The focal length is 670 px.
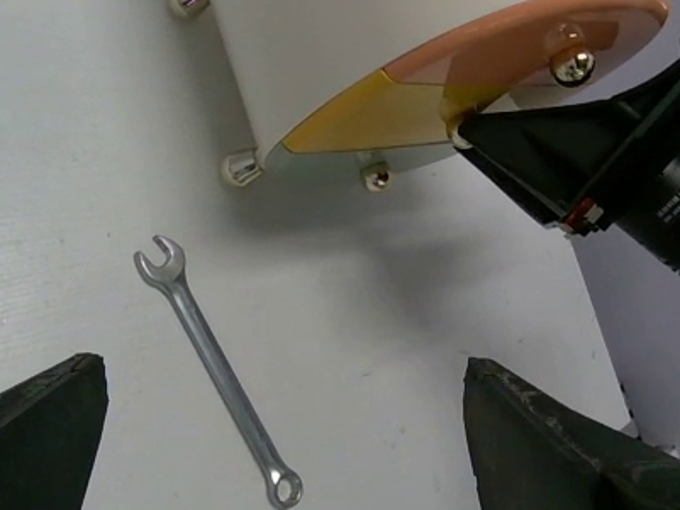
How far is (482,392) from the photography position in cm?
13.1

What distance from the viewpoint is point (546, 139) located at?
37.6 cm

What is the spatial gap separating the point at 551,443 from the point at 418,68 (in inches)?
9.71

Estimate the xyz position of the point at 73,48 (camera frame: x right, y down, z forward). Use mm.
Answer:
(-164, -127, 409)

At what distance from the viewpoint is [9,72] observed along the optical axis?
377 millimetres

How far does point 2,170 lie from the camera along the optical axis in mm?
359

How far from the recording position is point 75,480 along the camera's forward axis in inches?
4.95

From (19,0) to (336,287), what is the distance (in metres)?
0.277

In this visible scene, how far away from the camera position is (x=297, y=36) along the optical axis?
34.4 centimetres

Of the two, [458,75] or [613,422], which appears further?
[613,422]

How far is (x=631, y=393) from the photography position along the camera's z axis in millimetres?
783

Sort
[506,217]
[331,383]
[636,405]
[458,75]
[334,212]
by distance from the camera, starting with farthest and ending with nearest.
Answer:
[636,405] > [506,217] > [334,212] > [331,383] > [458,75]

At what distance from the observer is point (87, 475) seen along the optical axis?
13.4 cm

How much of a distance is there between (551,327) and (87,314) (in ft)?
1.516

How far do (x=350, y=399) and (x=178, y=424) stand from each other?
0.136 meters

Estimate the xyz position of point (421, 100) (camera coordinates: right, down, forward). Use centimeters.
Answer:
(4.2, -8.0, 35.5)

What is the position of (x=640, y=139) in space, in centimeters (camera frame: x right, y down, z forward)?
(15.4, -5.9, 35.3)

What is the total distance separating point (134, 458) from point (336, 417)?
151 millimetres

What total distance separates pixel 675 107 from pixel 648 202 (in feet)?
0.162

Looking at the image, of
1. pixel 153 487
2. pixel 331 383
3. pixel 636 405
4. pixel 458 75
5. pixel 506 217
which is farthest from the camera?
pixel 636 405

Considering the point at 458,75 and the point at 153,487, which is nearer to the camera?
the point at 458,75

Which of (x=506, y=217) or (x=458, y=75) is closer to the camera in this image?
(x=458, y=75)

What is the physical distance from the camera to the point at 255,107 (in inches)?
15.16
